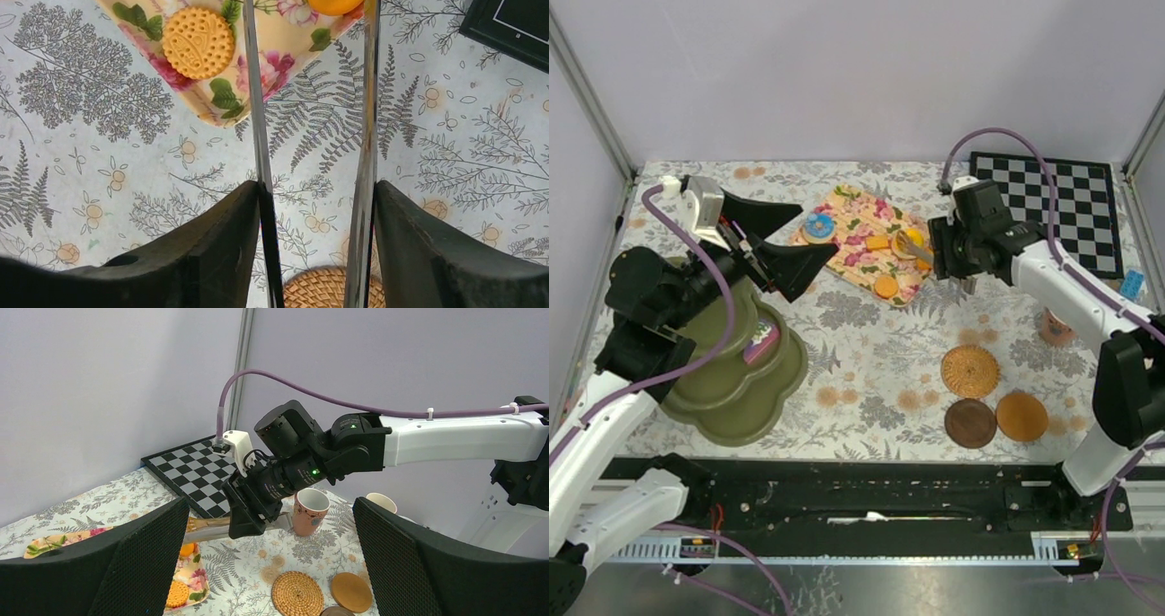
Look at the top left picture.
the round biscuit at [197, 42] - width: 4.9 cm
the round biscuit at [197, 42] camera depth: 25.7 cm
